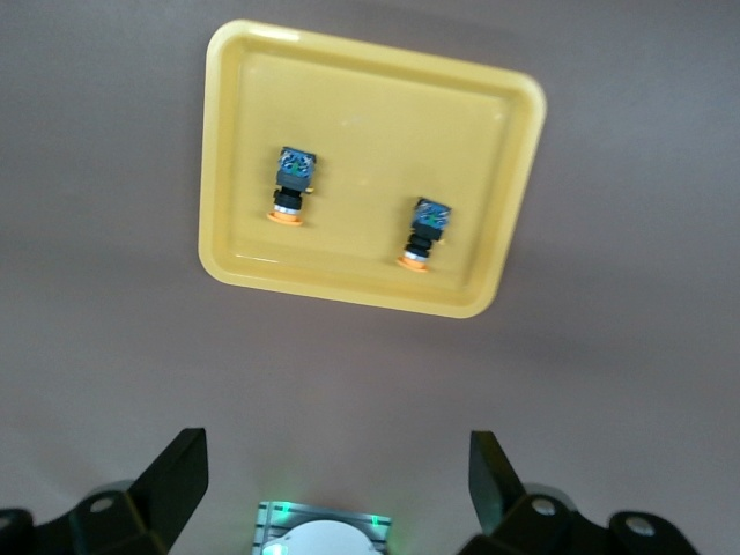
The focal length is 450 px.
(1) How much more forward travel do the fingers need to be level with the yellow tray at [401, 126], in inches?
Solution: Approximately 12.9 inches.
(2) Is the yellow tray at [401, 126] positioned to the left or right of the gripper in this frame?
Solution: Right.
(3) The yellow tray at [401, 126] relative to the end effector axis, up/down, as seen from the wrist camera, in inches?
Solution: Up: 7.2 inches.
